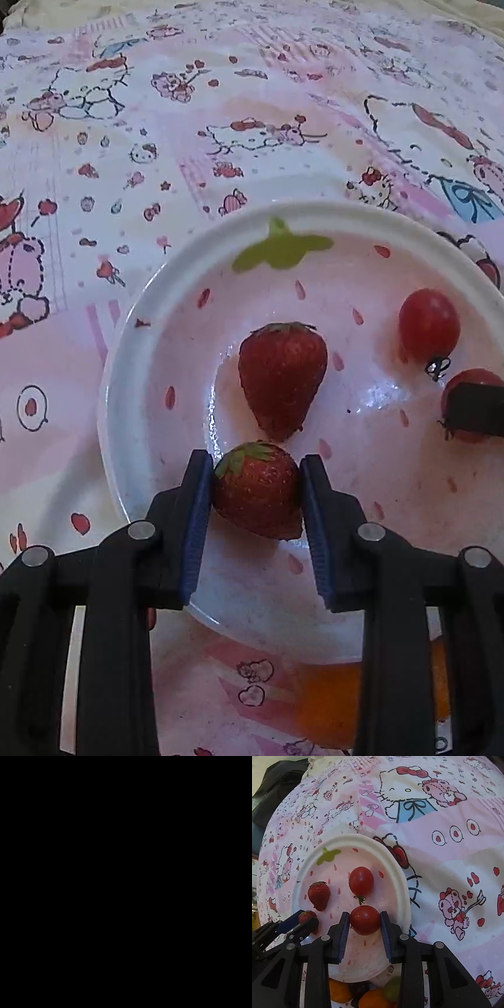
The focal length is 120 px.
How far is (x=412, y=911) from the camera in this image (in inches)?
4.56

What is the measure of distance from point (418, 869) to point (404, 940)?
6.7 cm

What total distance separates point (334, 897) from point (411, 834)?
0.440 ft

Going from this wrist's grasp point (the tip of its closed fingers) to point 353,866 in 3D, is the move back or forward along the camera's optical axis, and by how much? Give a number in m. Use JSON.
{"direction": "forward", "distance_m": 0.032}

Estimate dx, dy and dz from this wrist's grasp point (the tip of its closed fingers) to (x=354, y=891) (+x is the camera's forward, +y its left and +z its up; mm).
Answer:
(5, 13, 29)

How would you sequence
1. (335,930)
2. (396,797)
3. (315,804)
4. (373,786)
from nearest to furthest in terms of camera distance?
(335,930) < (396,797) < (373,786) < (315,804)

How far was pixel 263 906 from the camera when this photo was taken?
0.246m

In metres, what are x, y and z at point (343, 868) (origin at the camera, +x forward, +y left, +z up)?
(0.168, 0.049, 0.020)

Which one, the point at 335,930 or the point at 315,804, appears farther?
the point at 315,804

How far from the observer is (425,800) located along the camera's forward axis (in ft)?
0.367

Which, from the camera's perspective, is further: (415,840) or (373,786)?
(373,786)

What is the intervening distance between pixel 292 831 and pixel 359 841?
0.867ft

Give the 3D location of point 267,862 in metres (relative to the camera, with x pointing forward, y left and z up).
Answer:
(0.262, 0.357, 0.067)

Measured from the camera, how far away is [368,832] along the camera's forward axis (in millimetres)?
130

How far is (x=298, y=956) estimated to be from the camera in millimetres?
54

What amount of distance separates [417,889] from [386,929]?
52 mm

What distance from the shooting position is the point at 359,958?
4.97 inches

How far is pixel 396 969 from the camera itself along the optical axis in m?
0.108

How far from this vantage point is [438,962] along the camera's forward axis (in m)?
0.052

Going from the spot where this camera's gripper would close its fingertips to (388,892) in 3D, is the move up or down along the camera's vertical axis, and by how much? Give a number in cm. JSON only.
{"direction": "up", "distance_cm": 2.9}

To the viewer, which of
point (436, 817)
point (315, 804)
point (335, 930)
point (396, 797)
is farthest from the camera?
point (315, 804)

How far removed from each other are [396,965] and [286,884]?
257 millimetres

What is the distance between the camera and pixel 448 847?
97 millimetres

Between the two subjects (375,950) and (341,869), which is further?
(341,869)

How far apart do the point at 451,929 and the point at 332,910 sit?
0.518 feet

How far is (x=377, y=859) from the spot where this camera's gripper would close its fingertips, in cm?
6.6

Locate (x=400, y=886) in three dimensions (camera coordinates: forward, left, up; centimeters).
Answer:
(10.8, -2.1, -0.4)
